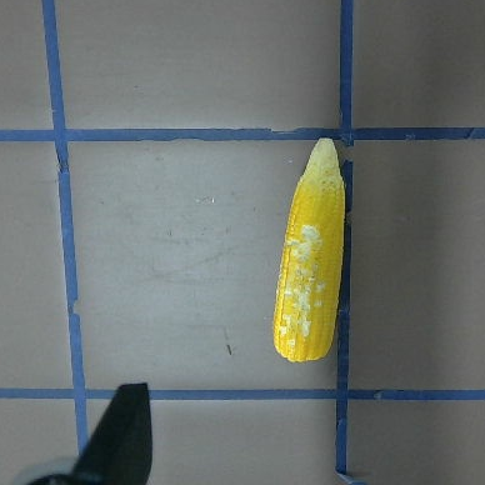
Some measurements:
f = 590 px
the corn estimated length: 0.180 m
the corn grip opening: 0.044 m
